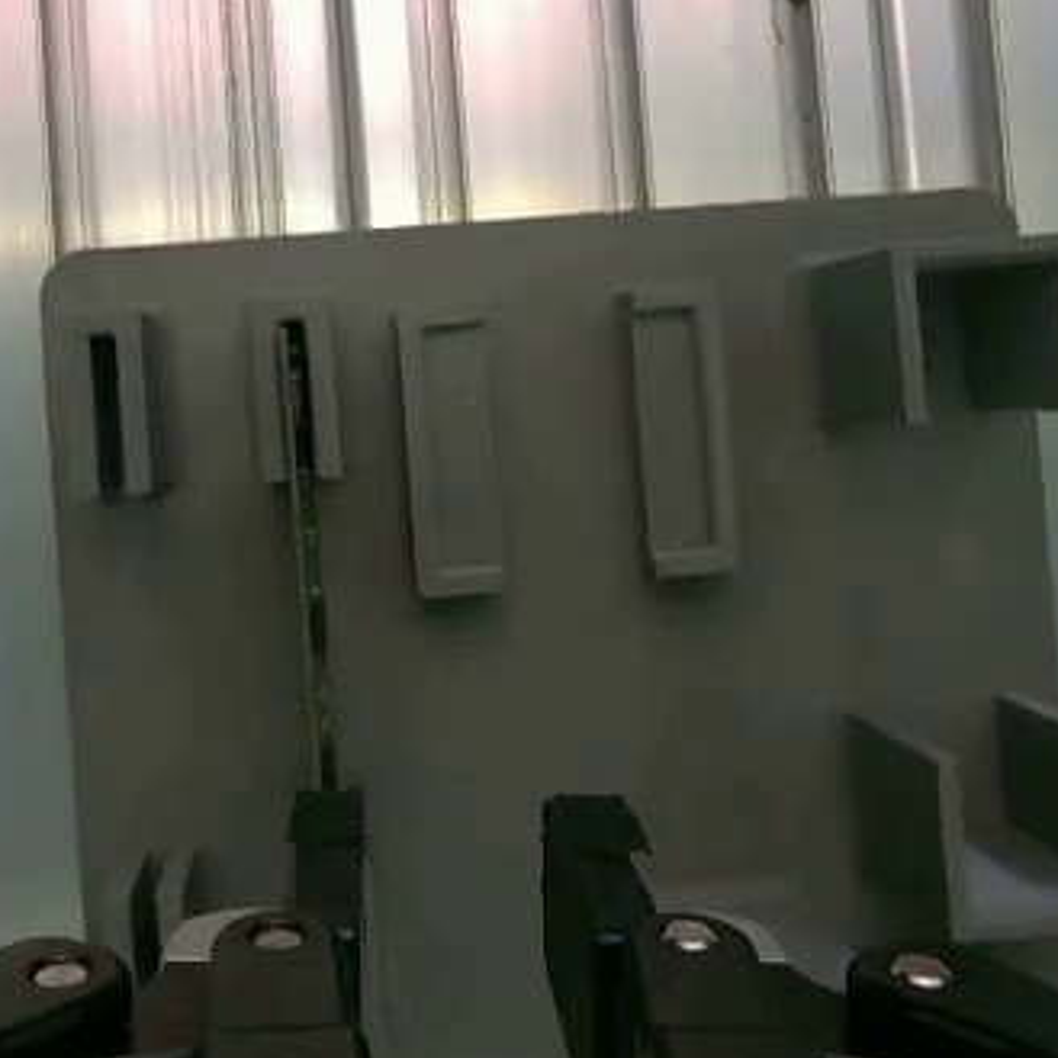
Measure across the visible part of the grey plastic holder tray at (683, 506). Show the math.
Real size ≈ 20.5 cm
Opposite edges: (73, 690), (1051, 619)
Size in the image = √((1051 - 73)² + (690 - 619)²) = 981 px
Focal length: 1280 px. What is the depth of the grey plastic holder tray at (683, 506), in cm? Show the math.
Distance from the camera = focal length × real size / size in the image = 1280 × 20.5 / 981 = 26.7 cm
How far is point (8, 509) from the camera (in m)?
0.268
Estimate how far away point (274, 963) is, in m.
0.109
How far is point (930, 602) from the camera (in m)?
0.265
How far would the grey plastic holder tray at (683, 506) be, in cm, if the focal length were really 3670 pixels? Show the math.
Distance from the camera = focal length × real size / size in the image = 3670 × 20.5 / 981 = 76.7 cm
